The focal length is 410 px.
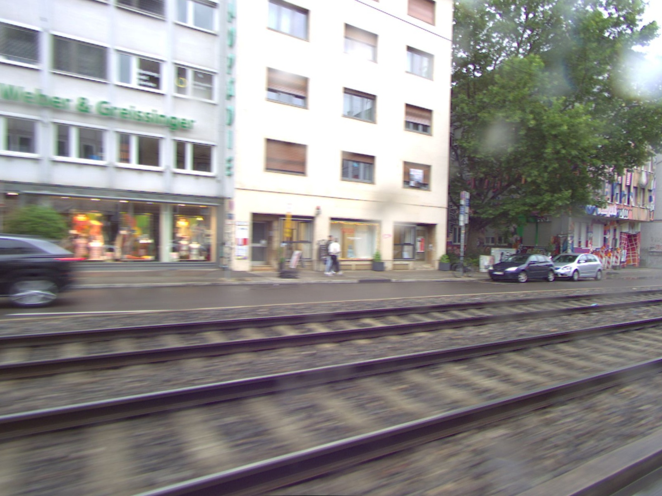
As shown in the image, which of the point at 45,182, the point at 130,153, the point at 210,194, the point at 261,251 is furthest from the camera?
the point at 261,251

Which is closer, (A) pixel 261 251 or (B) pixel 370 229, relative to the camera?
(A) pixel 261 251

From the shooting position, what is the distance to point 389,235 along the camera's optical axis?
2364cm

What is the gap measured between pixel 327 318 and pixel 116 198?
516 inches

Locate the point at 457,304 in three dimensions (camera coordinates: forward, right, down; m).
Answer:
(10.17, 3.10, 1.32)

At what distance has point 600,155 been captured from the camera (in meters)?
26.3

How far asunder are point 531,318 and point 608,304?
12.1ft

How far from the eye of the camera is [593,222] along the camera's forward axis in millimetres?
36813

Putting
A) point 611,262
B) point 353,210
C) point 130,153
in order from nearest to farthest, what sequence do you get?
point 130,153
point 353,210
point 611,262

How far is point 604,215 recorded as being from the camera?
35.4 metres

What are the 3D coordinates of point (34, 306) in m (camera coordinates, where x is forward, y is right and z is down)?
(8.60, -6.47, 1.24)

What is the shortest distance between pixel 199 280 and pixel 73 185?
6.85 m

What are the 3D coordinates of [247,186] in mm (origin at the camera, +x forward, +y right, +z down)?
(18722, -3889, -2726)

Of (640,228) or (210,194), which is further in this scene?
(640,228)

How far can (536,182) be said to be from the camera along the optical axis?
27568 millimetres

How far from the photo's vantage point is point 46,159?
1569 centimetres

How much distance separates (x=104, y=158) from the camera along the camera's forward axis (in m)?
17.0

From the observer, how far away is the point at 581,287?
52.3 feet

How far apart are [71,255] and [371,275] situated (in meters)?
13.0

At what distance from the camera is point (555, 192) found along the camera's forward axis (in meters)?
25.1

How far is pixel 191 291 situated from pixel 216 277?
3.63 metres

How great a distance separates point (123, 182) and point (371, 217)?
41.3ft

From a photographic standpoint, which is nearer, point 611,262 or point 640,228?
point 611,262
